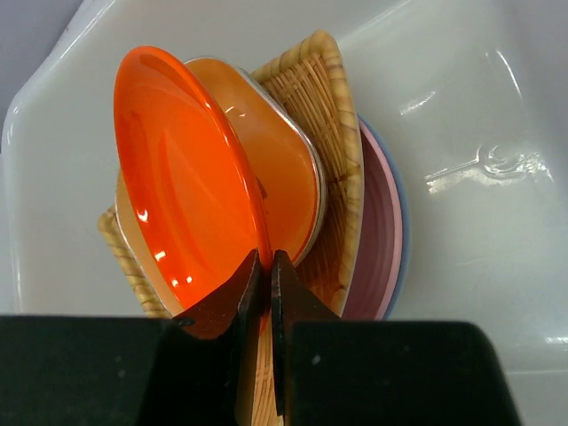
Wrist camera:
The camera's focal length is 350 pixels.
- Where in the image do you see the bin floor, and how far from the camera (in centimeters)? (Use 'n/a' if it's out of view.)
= (478, 213), 20.1 cm
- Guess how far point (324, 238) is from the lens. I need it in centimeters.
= 18.8
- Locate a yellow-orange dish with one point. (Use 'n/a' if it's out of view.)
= (280, 169)
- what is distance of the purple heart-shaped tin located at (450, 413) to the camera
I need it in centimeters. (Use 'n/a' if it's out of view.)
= n/a
